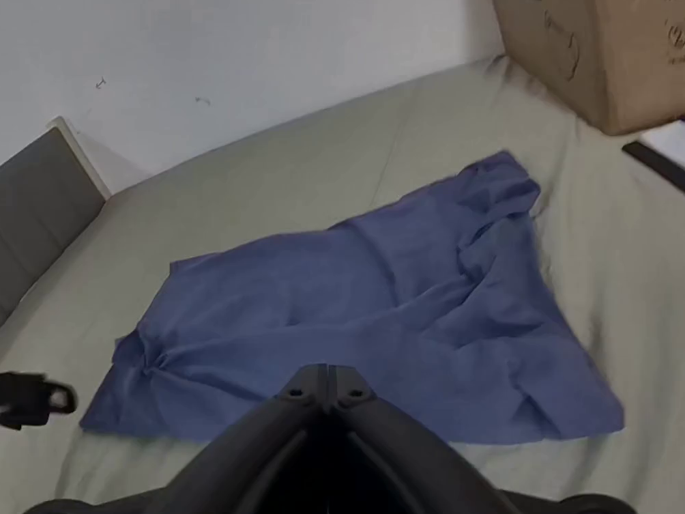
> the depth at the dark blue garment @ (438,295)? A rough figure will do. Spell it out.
thirty-eight centimetres
